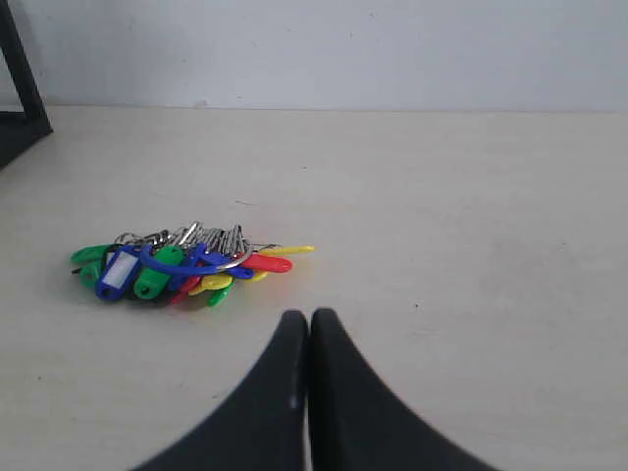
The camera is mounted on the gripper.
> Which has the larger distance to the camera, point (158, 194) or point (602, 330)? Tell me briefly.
Point (158, 194).
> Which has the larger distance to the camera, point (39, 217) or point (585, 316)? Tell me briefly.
Point (39, 217).
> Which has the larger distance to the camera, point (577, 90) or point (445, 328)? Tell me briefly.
Point (577, 90).
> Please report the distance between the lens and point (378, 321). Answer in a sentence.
Its depth is about 35.3 cm.
